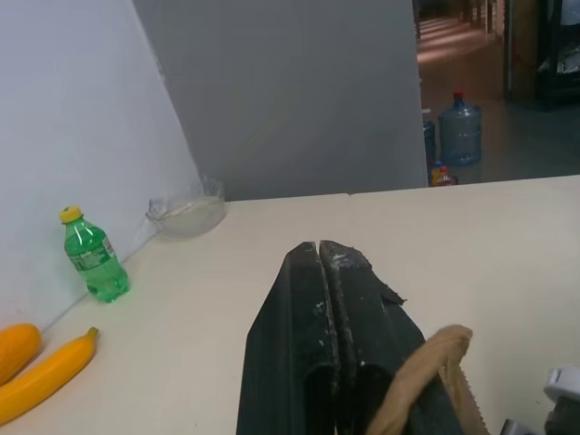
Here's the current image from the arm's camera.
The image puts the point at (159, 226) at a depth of 0.696m.
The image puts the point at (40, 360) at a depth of 0.486m.
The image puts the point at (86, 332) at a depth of 0.523m.
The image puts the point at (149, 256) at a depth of 0.687m.
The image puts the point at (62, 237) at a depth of 0.586m.
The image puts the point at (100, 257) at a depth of 0.547m.
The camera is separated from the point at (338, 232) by 0.586m.
